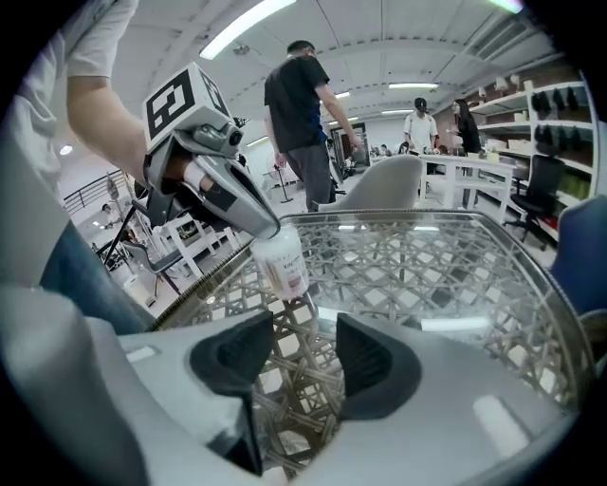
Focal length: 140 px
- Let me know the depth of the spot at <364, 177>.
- 0.396 m
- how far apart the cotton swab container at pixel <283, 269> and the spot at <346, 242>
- 0.173 m
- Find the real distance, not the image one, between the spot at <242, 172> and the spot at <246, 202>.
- 0.064 m
